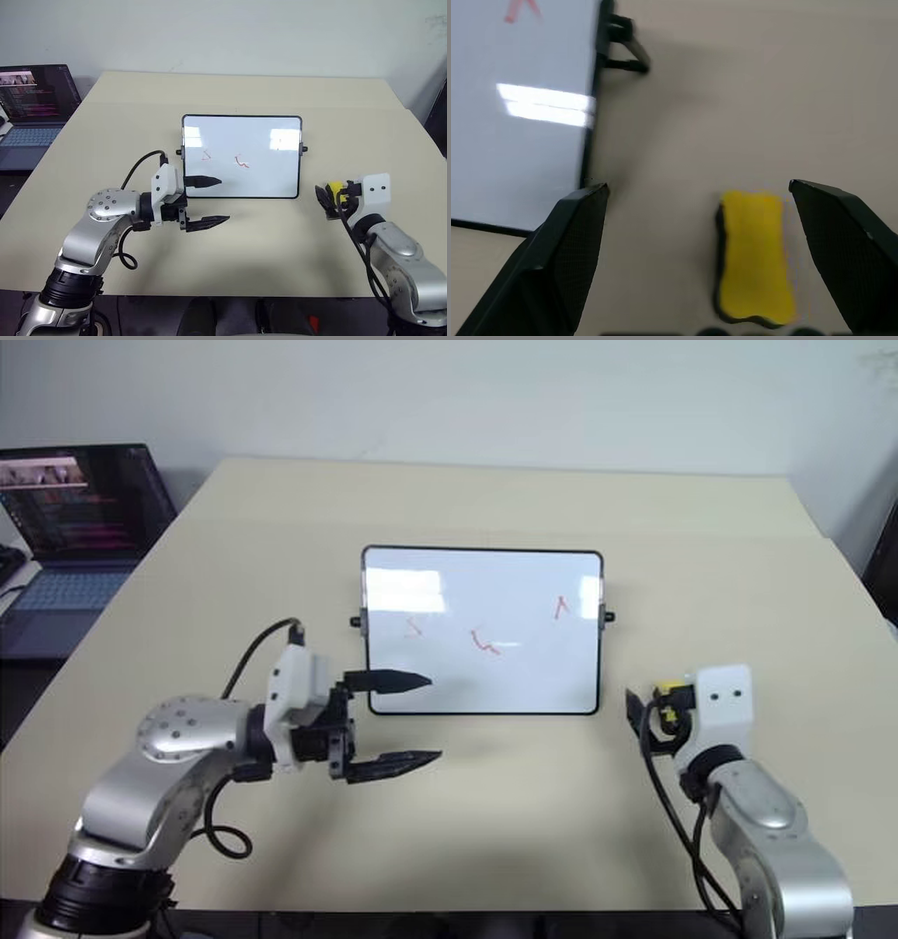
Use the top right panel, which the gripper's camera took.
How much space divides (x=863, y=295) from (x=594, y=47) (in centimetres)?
15.3

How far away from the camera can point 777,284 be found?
0.514ft

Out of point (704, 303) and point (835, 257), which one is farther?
point (704, 303)

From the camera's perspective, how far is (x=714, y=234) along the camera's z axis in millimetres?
187

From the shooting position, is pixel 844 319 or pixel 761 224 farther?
pixel 761 224

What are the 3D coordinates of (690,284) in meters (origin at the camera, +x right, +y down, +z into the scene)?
(0.013, 0.073, 0.173)

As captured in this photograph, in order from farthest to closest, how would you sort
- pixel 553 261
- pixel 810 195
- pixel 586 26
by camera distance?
1. pixel 586 26
2. pixel 810 195
3. pixel 553 261

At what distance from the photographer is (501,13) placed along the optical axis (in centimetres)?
15.0

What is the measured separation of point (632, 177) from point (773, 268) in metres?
0.104

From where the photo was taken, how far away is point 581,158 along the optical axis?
6.09 inches

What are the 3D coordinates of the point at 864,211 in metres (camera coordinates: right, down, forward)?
(0.051, 0.011, 0.072)

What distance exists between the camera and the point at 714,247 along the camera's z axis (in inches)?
7.24

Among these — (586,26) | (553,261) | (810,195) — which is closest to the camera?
(553,261)

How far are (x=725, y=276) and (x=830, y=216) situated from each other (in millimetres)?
95

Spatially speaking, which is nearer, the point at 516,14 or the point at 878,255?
the point at 878,255

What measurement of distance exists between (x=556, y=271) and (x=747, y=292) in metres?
0.125

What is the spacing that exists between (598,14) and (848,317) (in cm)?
16.5

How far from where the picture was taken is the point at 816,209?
0.085 meters

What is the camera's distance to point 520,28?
15.0 cm

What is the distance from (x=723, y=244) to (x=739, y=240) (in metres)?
0.014

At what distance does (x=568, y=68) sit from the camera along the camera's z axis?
0.496ft

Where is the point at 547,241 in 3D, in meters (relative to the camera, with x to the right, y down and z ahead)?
(-0.029, 0.017, 0.064)

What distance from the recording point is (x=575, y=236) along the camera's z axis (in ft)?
0.231
